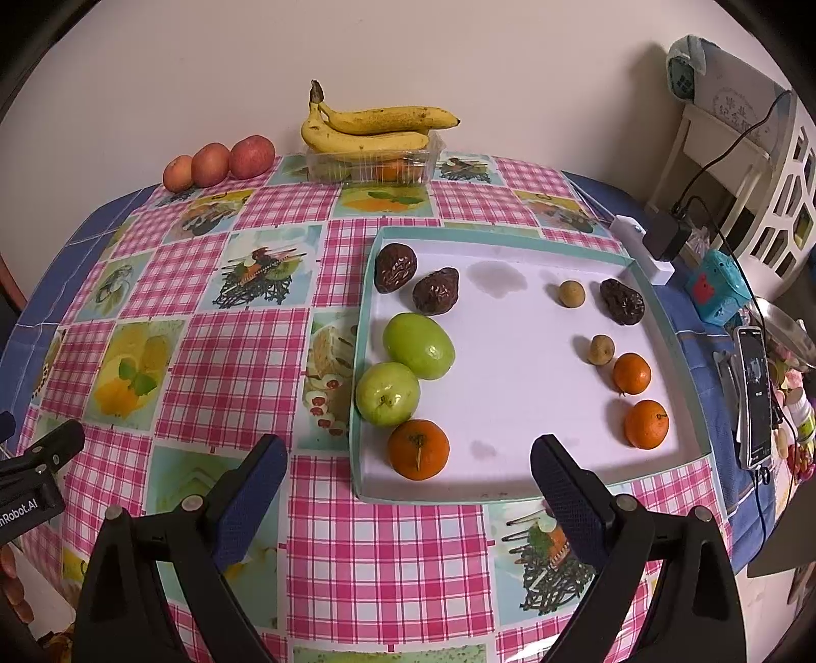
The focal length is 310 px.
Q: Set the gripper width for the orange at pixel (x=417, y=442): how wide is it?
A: approx. 3.3 centimeters
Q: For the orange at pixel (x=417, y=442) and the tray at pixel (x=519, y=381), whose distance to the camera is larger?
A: the tray
